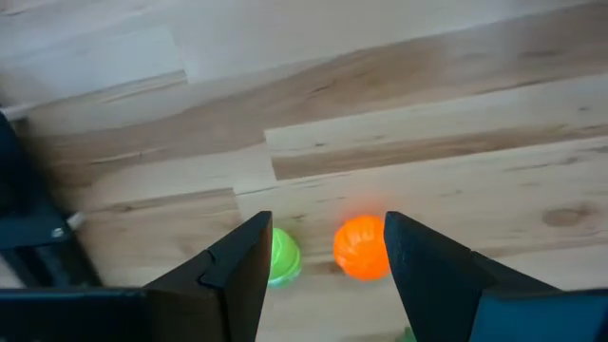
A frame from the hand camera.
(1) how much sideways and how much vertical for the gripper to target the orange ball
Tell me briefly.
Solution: 3.0 cm to the right and 7.8 cm down to line up with the orange ball.
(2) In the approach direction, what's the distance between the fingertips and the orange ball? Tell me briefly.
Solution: Approx. 10.5 cm.
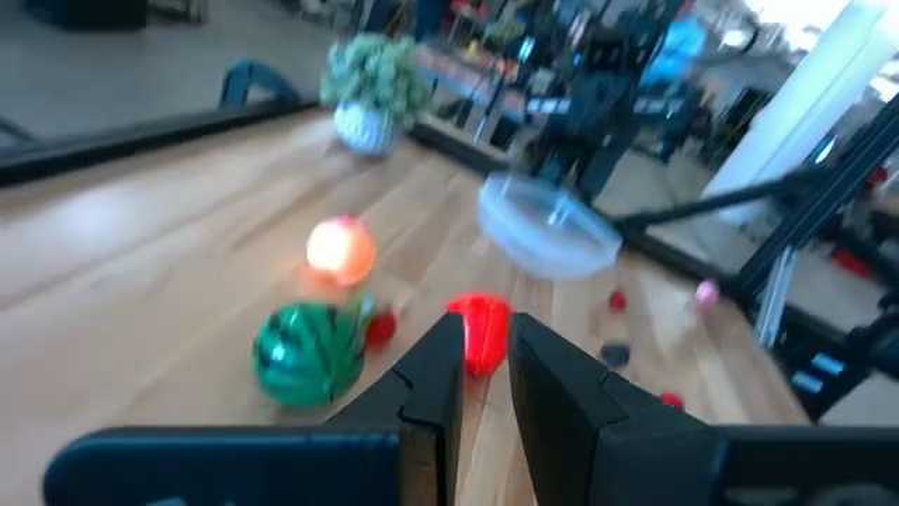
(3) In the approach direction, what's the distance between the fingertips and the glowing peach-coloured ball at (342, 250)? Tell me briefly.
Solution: Approx. 23.4 cm.
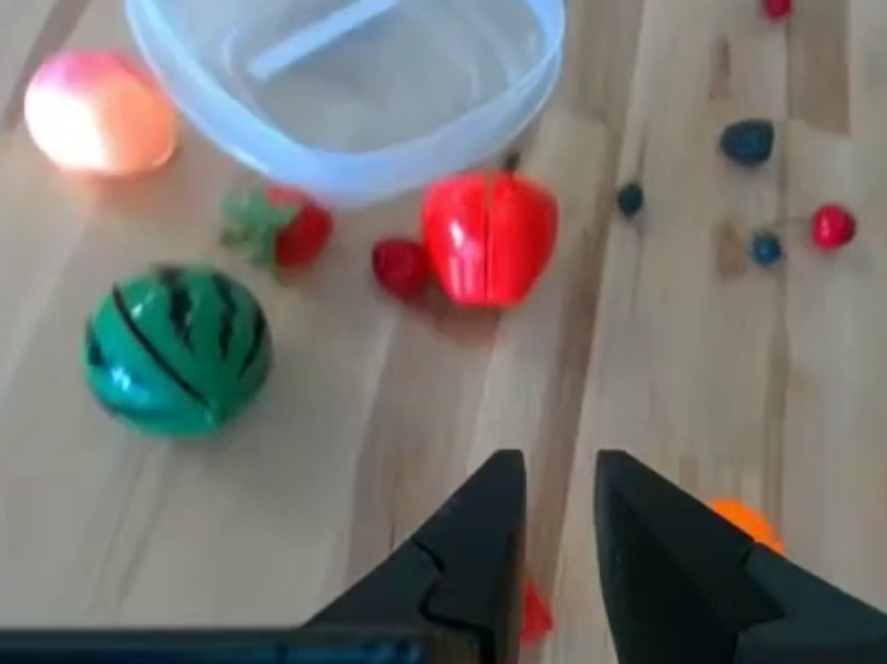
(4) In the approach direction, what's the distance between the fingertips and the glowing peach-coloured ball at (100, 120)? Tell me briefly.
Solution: Approx. 19.4 cm.
